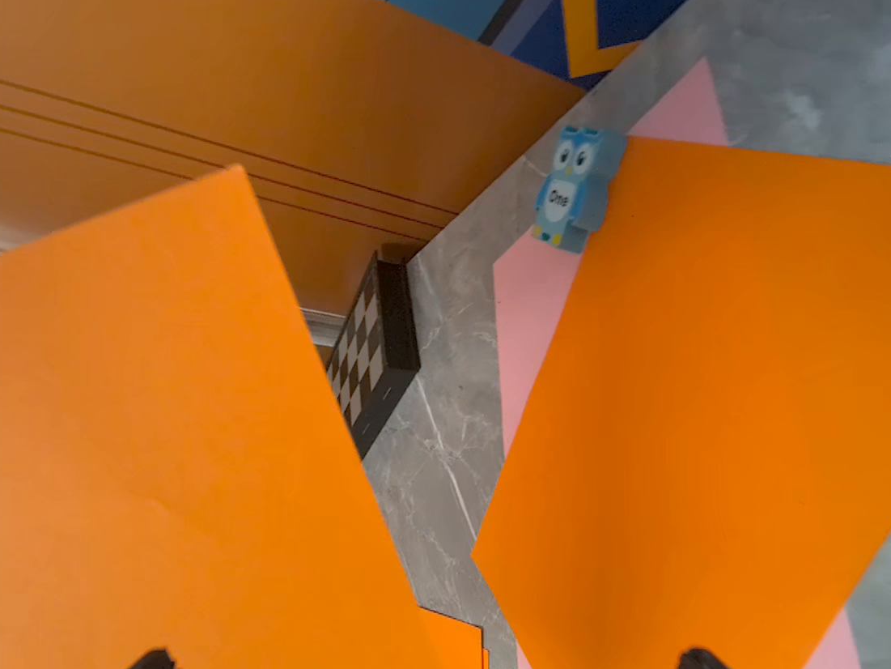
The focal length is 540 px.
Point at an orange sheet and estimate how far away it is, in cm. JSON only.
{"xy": [801, 304], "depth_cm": 22.1}
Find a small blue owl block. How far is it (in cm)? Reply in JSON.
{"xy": [574, 195], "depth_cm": 33.9}
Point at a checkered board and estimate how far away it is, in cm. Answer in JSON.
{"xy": [375, 361], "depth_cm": 60.2}
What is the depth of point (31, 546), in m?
0.16
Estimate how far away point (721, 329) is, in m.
0.25
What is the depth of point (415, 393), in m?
0.58
